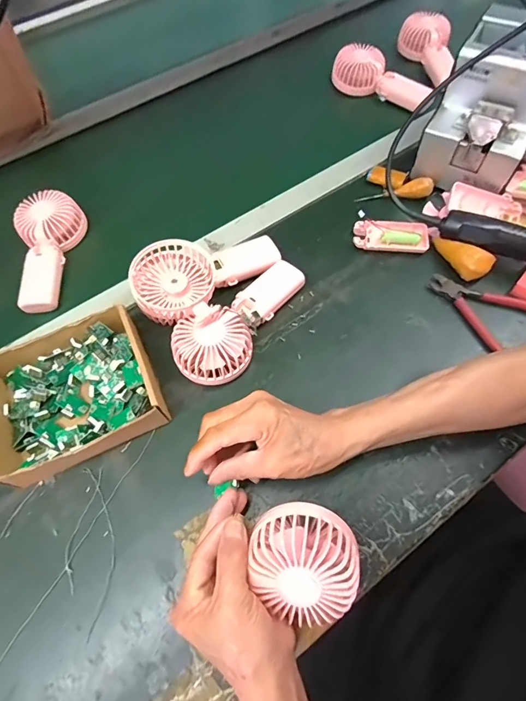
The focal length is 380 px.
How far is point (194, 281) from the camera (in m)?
0.43
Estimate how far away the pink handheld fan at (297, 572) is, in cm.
30.2
